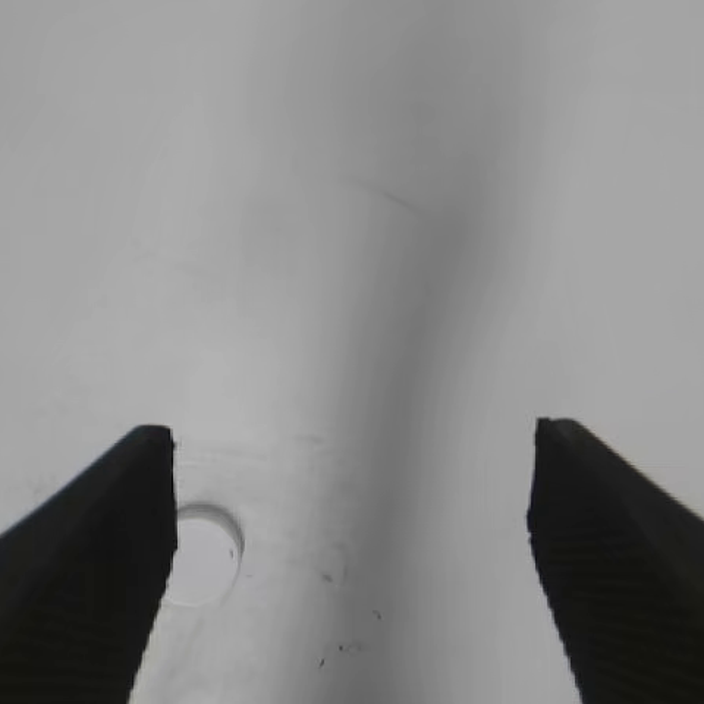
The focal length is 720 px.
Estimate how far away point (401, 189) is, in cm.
31.4
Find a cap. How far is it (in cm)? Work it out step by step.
Position in the image: (204, 555)
Opposite edges: (198, 608), (214, 507)
Size in the image = √((214 - 198)² + (608 - 507)²) = 102 px
True size ≈ 4.5 cm
Depth = focal length × true size / size in the image = 720 × 4.5 / 102 = 31.8 cm
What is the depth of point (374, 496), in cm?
32.2
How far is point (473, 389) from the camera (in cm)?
32.3
